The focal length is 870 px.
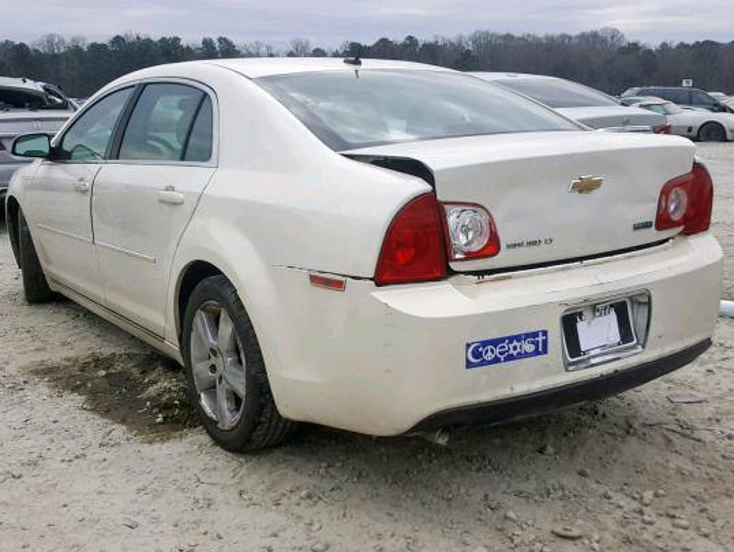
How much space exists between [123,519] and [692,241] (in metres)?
2.34

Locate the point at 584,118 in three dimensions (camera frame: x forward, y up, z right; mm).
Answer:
(8380, 1511, 2088)

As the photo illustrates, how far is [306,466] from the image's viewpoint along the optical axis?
3.30 metres

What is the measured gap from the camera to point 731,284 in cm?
588

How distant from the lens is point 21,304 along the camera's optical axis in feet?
19.6

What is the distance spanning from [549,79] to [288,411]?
25.0 ft

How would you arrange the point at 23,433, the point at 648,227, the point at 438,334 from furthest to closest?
the point at 23,433 > the point at 648,227 > the point at 438,334

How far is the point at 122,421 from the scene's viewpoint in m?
3.87

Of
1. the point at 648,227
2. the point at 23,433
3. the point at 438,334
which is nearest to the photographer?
the point at 438,334

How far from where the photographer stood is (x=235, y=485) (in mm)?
3190

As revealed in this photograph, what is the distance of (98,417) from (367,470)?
1.38m

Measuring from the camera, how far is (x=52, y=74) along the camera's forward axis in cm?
2877

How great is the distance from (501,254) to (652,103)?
23030 mm

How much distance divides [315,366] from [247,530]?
598 millimetres

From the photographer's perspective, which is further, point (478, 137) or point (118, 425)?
point (118, 425)

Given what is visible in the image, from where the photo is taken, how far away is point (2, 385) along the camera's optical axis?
434cm

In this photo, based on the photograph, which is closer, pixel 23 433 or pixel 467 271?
pixel 467 271

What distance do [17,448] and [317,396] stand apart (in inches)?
59.0

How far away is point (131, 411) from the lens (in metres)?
3.99

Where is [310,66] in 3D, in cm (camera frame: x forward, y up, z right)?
(387, 93, -25)

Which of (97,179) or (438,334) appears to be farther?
(97,179)

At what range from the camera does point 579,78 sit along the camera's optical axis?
207 ft

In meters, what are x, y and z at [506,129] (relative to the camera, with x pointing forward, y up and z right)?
(3.48, 0.58, 0.56)
